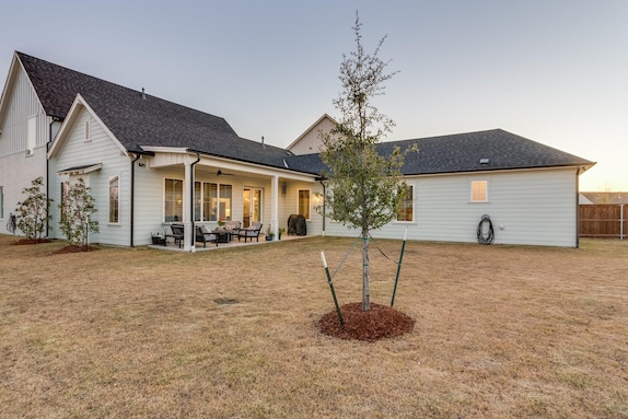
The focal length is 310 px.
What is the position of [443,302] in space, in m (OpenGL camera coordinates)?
(2.08, -1.49, -4.99)

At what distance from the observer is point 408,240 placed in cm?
1472

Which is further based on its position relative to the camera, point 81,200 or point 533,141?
point 533,141

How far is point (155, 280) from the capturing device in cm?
645

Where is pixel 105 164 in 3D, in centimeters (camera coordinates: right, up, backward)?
(-813, 175, -1180)

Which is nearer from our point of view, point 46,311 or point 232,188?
point 46,311

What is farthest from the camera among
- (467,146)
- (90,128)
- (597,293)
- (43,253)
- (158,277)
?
(467,146)

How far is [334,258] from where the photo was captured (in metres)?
9.91

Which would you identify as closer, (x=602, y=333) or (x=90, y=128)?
(x=602, y=333)

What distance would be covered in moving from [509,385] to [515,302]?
293 centimetres

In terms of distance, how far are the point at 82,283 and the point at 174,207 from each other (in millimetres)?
6660

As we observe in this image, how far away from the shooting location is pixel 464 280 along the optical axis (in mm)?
6622

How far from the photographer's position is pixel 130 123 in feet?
41.0

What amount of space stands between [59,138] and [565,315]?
17462mm

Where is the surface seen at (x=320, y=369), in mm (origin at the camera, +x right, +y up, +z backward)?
(52, -1480, -2868)

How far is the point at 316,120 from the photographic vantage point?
91.2 feet

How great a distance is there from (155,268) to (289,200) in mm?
10613

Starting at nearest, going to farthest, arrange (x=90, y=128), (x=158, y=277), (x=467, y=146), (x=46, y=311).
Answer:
(x=46, y=311) < (x=158, y=277) < (x=90, y=128) < (x=467, y=146)

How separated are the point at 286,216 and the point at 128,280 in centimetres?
1167

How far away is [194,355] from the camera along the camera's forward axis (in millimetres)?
3119

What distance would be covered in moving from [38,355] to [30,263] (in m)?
7.32

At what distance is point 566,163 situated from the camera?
38.0ft

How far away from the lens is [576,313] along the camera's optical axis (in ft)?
14.8
